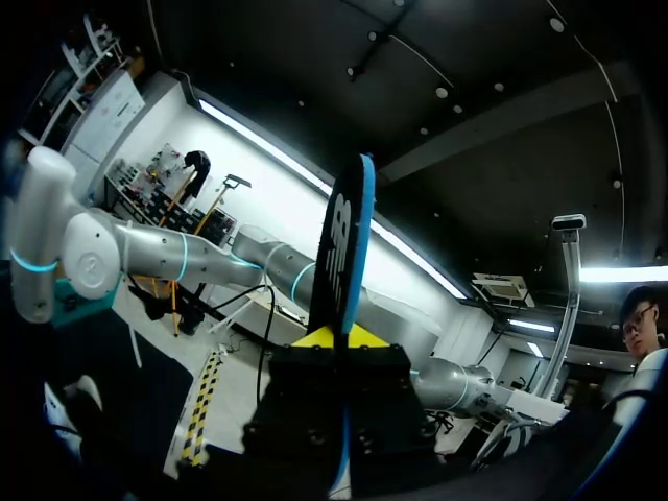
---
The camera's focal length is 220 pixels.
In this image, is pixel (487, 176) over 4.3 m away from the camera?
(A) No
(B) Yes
(A)
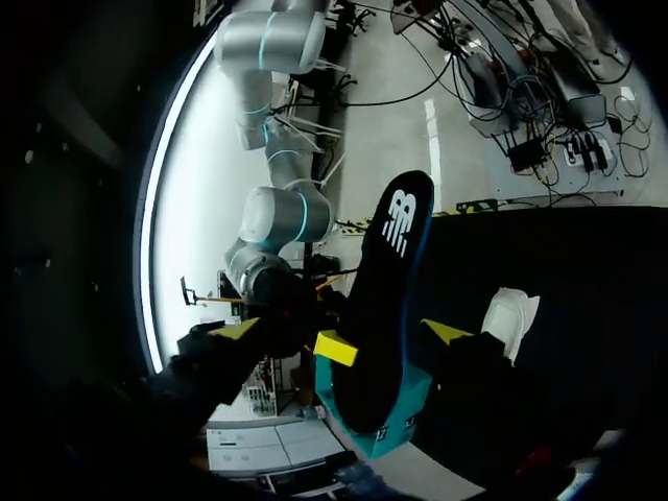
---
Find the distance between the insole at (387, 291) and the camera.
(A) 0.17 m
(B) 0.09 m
(A)
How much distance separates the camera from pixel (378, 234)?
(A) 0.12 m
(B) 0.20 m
(B)
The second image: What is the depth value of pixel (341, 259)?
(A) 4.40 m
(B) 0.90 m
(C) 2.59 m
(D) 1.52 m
(C)
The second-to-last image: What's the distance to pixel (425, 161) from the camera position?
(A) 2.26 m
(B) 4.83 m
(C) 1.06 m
(A)
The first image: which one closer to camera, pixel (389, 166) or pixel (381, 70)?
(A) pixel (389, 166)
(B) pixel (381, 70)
(B)
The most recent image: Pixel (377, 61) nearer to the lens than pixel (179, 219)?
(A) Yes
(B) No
(A)
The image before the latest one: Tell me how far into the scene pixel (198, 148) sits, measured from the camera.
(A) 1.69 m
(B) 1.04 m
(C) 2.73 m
(C)
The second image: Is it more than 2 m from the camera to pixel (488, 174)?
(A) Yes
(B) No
(B)
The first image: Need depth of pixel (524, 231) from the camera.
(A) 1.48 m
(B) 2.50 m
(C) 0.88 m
(B)
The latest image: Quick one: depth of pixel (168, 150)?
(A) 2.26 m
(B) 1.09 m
(A)
